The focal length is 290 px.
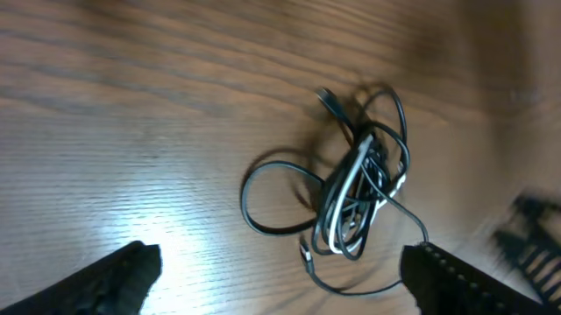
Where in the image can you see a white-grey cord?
(345, 189)

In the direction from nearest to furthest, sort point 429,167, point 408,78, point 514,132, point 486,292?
1. point 486,292
2. point 408,78
3. point 429,167
4. point 514,132

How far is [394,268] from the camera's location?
1.202 ft

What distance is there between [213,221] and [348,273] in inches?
7.24

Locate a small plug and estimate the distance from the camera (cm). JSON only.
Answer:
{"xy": [326, 99], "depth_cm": 24.2}

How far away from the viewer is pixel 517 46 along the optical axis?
0.344 m

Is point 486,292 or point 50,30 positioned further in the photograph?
point 50,30

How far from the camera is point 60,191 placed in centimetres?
17.5

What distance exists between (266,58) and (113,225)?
0.160 m

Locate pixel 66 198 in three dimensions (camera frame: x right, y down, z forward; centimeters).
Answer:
(-13.6, 2.5, 17.7)

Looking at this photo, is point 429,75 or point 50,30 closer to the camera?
point 50,30

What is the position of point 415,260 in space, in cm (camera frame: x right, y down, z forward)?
(4.7, 3.6, 10.0)

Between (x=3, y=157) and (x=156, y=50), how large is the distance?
0.104m

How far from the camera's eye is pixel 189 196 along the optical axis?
0.701 feet

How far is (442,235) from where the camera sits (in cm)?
39.7

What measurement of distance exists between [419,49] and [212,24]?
0.654 ft

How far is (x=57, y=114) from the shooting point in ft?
0.535

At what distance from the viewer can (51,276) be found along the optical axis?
0.614 feet

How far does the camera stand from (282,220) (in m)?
0.261
